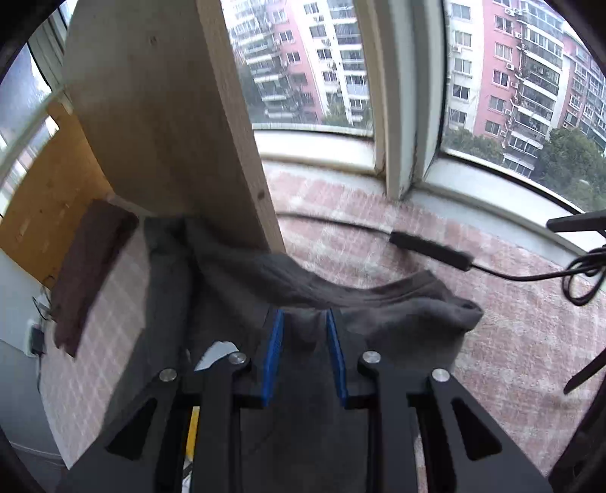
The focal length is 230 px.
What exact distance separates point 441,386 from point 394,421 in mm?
22

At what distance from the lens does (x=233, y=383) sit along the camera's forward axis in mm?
63

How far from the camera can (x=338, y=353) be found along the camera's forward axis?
8.3cm

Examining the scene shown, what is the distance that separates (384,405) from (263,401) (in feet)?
0.12

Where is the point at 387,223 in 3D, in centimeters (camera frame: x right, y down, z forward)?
(8.0, -2.8, 20.8)

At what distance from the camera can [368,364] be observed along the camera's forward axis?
0.230ft

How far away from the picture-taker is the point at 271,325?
0.10 m

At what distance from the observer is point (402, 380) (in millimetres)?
61

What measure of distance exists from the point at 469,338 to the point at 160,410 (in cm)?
20.1

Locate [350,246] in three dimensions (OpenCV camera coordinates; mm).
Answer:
(43, -6, 204)

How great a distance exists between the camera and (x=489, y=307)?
14.9 centimetres

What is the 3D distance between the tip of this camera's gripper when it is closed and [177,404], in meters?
0.09

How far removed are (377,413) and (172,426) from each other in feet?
0.19

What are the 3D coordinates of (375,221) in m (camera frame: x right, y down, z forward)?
(0.069, -0.030, 0.212)

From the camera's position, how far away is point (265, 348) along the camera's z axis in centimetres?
8.3

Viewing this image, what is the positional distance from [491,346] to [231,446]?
0.655 ft

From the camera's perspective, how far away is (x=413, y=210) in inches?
8.20

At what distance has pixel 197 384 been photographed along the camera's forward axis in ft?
0.20

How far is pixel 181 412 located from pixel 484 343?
0.21 m
